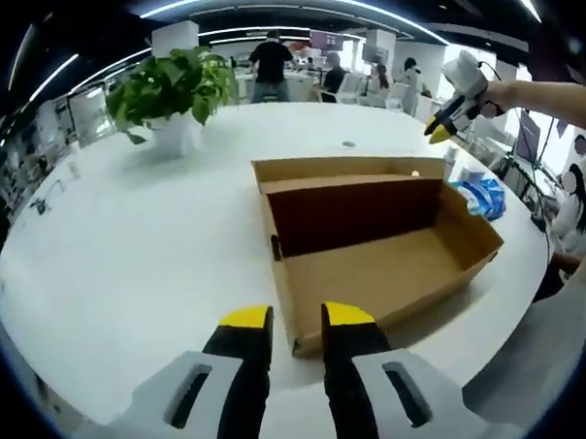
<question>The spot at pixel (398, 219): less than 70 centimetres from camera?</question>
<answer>Yes</answer>
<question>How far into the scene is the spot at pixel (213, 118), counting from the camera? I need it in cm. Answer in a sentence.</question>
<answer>It's 72.8 centimetres away.</answer>
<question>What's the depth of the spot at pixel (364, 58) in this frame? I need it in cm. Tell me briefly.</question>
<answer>254.0 centimetres.</answer>
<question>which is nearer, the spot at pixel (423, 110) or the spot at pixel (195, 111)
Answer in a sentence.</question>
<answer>The spot at pixel (195, 111) is nearer.</answer>
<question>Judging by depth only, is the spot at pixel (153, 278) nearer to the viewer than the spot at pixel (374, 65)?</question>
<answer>Yes</answer>
